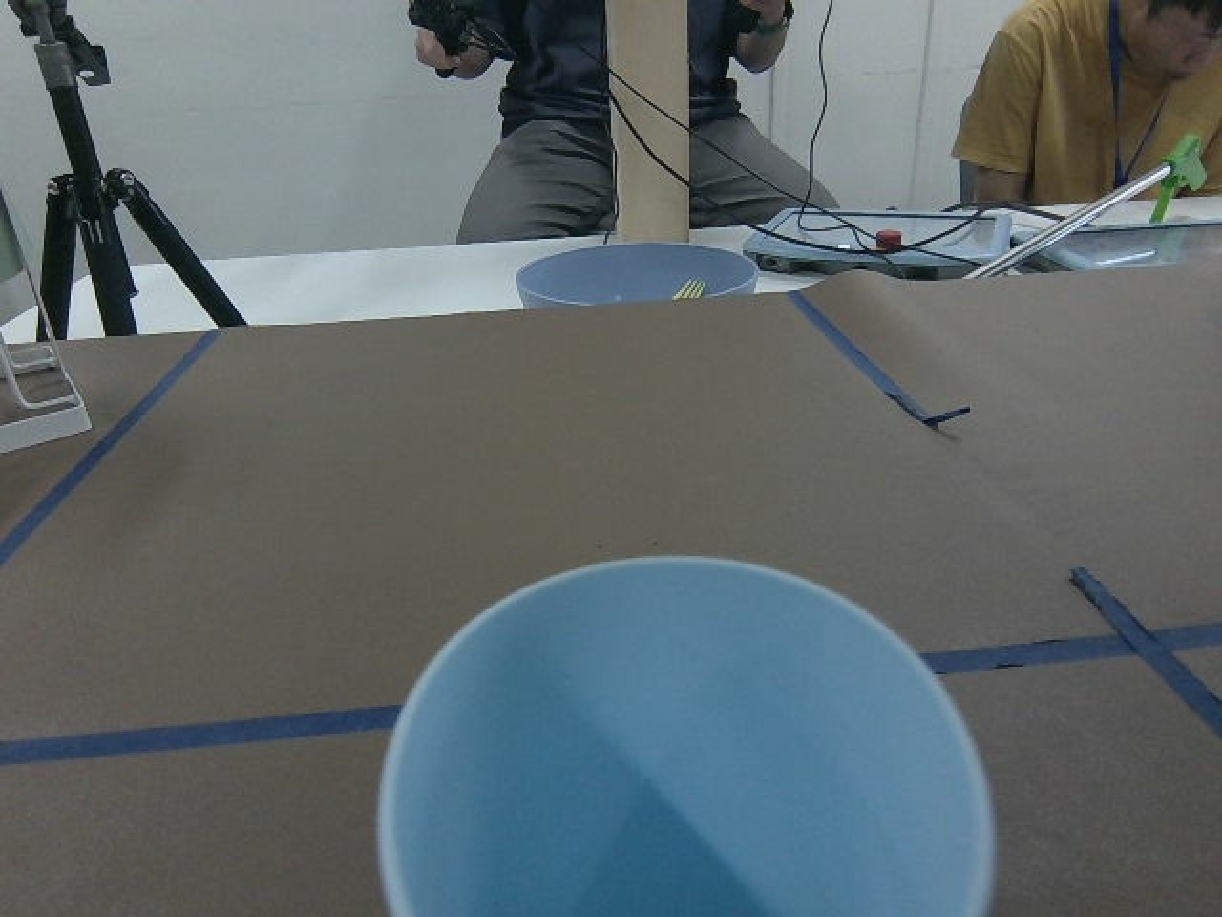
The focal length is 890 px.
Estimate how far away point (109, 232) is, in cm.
71.6
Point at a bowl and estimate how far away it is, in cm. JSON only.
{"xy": [621, 272], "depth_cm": 79.6}
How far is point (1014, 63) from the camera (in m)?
1.511
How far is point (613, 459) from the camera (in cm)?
40.9
